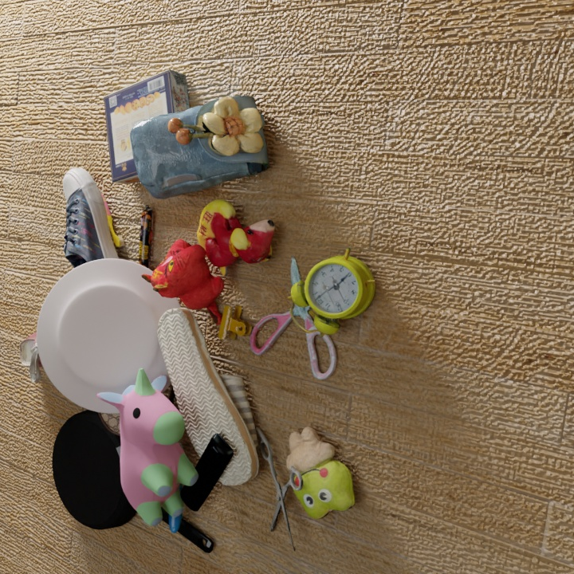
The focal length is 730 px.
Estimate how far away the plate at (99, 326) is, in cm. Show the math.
Opposite edges: (106, 258), (106, 413)
Real size parallel to the image plane: about 24.2 cm
Apparent size = 413 - 258 = 155 px
Depth = focal length * real size / apparent size = 730 * 24.2 / 155 = 114.0 cm
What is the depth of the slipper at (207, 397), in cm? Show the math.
Opposite edges: (161, 315), (243, 484)
Real size parallel to the image plane: about 27.5 cm
Apparent size = sqrt((243 - 161)^2 + (484 - 315)^2) = 188 px
Depth = focal length * real size / apparent size = 730 * 27.5 / 188 = 106.8 cm
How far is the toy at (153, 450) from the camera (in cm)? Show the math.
Opposite edges: (136, 375), (178, 529)
Real size parallel to the image plane: about 23.5 cm
Apparent size = sqrt((178 - 136)^2 + (529 - 375)^2) = 160 px
Depth = focal length * real size / apparent size = 730 * 23.5 / 160 = 107.2 cm
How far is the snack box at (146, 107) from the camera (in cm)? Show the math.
Opposite edges: (136, 82), (136, 180)
Real size parallel to the image plane: about 15.2 cm
Apparent size = 180 - 82 = 98 px
Depth = focal length * real size / apparent size = 730 * 15.2 / 98 = 113.2 cm
